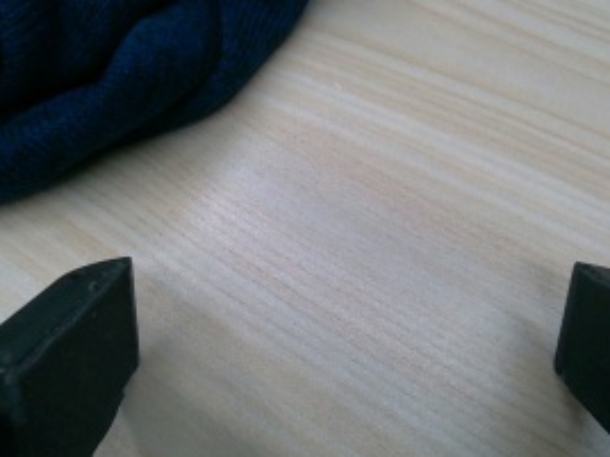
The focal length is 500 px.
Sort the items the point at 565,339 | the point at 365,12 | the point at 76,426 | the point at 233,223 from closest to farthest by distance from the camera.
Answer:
1. the point at 76,426
2. the point at 565,339
3. the point at 233,223
4. the point at 365,12

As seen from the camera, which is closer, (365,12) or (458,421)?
(458,421)

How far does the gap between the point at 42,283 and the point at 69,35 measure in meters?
0.059

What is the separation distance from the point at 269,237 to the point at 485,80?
0.257ft

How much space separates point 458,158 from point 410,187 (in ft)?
0.053

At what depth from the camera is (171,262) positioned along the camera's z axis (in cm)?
11.3

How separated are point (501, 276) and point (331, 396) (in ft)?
0.156

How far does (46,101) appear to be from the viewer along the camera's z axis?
11.8cm

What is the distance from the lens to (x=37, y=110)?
0.383 feet

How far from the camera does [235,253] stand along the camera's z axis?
0.115 meters

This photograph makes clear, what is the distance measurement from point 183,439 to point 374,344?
4.3cm

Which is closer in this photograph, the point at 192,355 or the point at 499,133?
the point at 192,355

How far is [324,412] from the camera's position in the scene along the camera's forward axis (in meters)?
0.097

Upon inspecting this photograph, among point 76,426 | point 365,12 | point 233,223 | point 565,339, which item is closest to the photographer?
point 76,426

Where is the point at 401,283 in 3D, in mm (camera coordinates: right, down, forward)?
(22, 12, 111)

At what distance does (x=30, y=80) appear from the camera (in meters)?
0.117

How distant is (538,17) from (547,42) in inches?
0.43

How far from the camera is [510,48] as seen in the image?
0.149 m

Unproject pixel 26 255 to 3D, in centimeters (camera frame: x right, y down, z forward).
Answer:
(-6.5, 0.6, 11.4)

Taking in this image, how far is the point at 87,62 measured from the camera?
0.394 feet

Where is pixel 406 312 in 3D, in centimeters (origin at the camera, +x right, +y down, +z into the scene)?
(2.2, 1.8, 10.8)

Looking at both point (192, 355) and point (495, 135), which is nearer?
point (192, 355)

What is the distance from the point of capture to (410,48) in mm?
148
